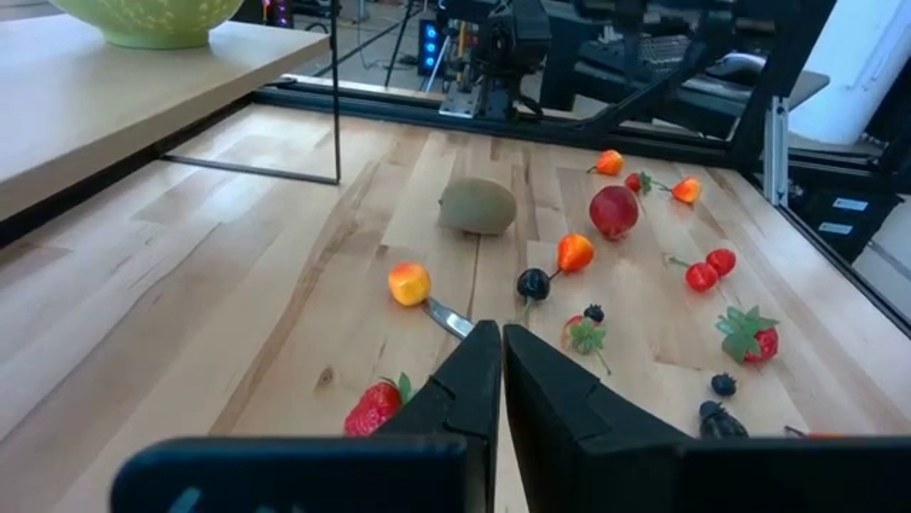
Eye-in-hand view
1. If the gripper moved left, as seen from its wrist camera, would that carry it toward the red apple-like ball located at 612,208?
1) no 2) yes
1) no
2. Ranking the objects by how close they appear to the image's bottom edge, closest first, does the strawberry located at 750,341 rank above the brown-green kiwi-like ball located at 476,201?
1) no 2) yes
2) yes
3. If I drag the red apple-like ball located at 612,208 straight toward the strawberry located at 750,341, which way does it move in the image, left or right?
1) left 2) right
2) right
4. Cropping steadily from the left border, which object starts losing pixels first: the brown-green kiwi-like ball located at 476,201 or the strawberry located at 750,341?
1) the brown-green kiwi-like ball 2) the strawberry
1) the brown-green kiwi-like ball
